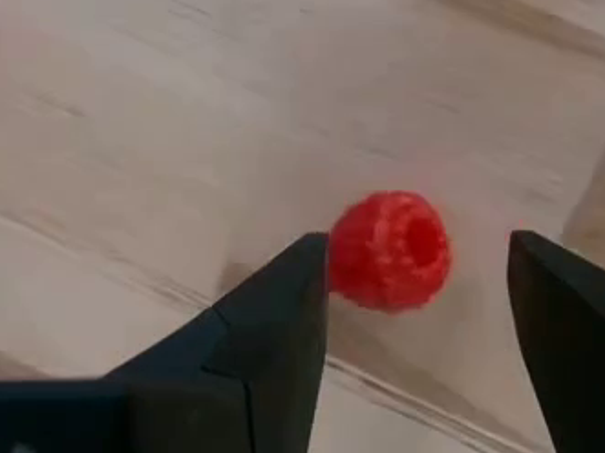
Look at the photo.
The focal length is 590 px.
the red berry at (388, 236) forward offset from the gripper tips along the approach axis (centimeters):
0.7
